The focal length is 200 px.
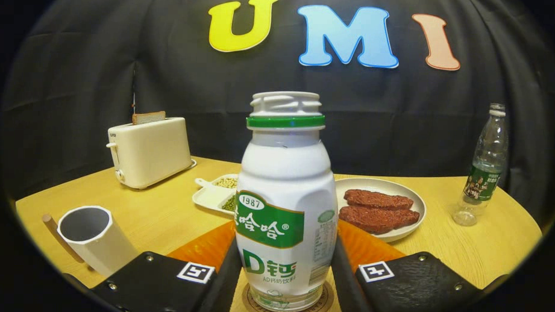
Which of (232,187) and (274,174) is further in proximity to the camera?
(232,187)

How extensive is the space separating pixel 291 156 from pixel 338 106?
0.595 meters

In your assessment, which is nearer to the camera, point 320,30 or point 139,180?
point 139,180

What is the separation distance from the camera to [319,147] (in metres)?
0.091

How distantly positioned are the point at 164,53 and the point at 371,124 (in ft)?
3.434

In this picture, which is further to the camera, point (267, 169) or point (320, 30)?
point (320, 30)

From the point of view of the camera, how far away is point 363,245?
0.096 m

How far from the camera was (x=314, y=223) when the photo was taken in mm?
86

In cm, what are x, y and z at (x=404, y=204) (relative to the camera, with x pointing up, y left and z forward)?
(-10.1, -21.5, 28.1)

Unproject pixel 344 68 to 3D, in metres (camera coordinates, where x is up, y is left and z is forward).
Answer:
(0.331, -0.222, 0.566)

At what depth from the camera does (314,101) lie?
0.088 meters

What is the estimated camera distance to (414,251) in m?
0.188

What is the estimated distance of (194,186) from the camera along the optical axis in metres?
0.435

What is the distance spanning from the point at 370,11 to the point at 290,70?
0.418 m

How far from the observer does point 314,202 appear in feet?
0.276

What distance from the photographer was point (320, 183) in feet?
0.283

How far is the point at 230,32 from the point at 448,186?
95.9cm

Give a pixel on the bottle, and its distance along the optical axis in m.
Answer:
(285, 207), 0.081 m
